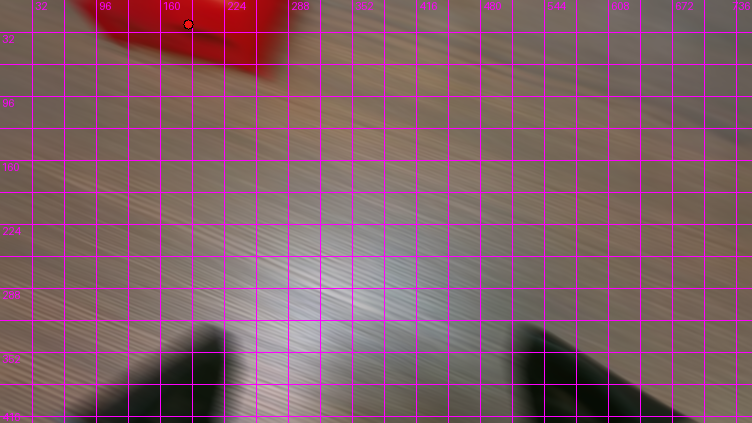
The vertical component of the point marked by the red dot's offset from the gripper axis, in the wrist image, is 2.6 in up.
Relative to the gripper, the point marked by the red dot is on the left.
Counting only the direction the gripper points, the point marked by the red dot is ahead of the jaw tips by 7.5 in.
